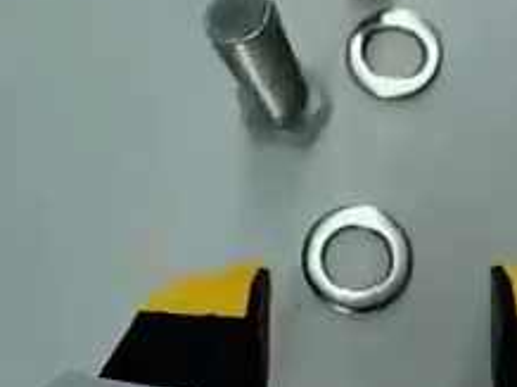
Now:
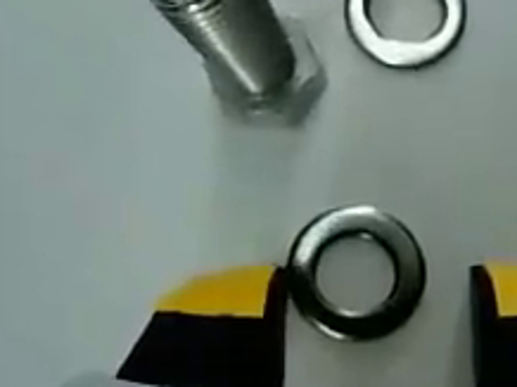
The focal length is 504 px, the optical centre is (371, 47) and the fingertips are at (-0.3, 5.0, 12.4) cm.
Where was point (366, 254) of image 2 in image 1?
[365, 244]
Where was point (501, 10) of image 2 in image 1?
[476, 53]
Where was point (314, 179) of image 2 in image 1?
[322, 187]
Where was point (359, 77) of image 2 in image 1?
[357, 106]
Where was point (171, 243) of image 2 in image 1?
[191, 244]
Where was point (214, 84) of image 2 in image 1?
[243, 109]
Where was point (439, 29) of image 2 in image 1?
[421, 68]
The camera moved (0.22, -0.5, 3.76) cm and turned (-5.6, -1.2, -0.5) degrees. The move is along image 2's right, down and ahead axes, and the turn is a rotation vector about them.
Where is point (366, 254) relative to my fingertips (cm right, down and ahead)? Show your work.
Same point in image 1: (365, 244)
Lens distortion: significant, but it mostly cancels in the depth
Corrected for the turn = (365, 244) rotated by (5.6, 1.2, 0.5) degrees = (374, 189)
Shift in y = 189 - 254 = -65 px
Pixels from centre = 189 - 47 = 142 px
Depth = (focal length * move down - pixels from centre * move ahead) / shift = (504 * (-0.5) - 142 * 3.76) / (-65) = (-252 - 533.92) / (-65) = -785.92 / (-65) = 12.1 cm
Right of the camera ~ -0.1 cm
Down from the camera ~ 5.3 cm
Offset = (right, down, depth) - fingertips = (-0.1, 5.3, 12.1) - (-0.3, 5.0, 12.4) = (0.2, 0.3, -0.3) cm
Is that point where the fingertips would close? yes
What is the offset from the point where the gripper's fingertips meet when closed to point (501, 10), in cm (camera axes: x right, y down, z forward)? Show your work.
Same point in image 1: (476, 53)
Lens distortion: too large to triangulate
Depth by eye ~ 15.3 cm
Right of the camera ~ 4.1 cm
Down from the camera ~ -1.1 cm
Offset = (right, down, depth) - fingertips = (4.1, -1.1, 15.3) - (-0.3, 5.0, 12.4) = (4.4, -6.1, 2.9) cm
Is that point where the fingertips would close? no
